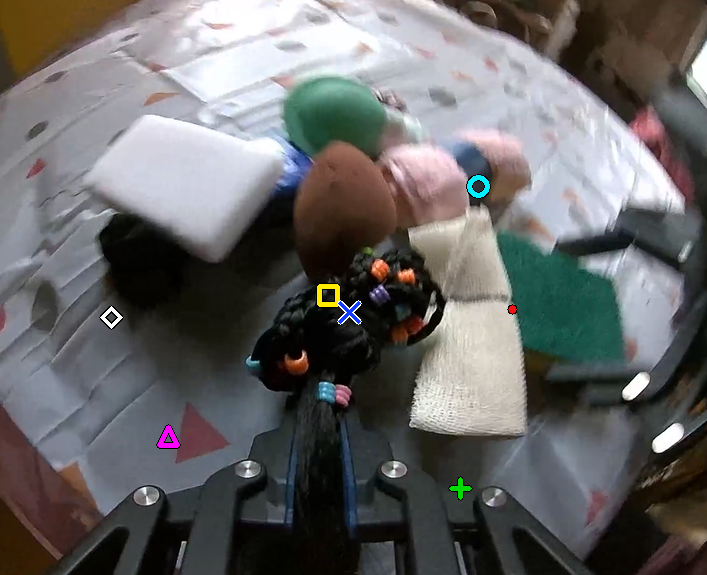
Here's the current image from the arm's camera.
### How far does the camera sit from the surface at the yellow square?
11.6 centimeters

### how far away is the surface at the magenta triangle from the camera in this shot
11.8 centimeters

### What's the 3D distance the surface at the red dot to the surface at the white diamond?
19.3 centimeters

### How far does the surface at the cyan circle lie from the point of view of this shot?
18.7 centimeters

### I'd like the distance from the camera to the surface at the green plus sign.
12.9 centimeters

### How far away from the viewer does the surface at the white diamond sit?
13.5 centimeters

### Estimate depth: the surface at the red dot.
13.4 centimeters

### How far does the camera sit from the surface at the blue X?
11.8 centimeters

